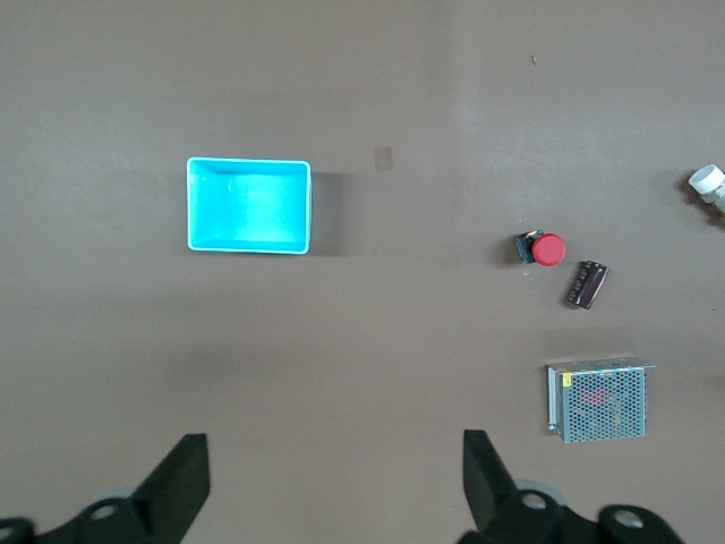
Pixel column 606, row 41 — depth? Pixel column 606, row 41 lies at roughly 21.9 inches from the camera.
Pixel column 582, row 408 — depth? Pixel column 582, row 408 lies at roughly 23.0 inches from the camera.
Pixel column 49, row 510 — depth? Pixel column 49, row 510 lies at roughly 25.1 inches from the camera.
